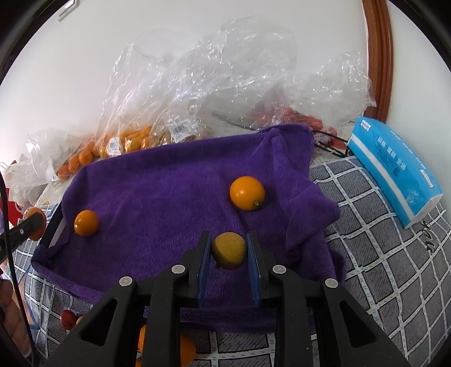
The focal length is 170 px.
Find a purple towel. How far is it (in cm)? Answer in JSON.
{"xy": [158, 192], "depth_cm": 20.6}
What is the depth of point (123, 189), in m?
0.22
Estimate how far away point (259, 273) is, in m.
0.07
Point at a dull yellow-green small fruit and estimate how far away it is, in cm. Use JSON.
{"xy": [228, 249], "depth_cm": 10.2}
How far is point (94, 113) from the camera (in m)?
0.32
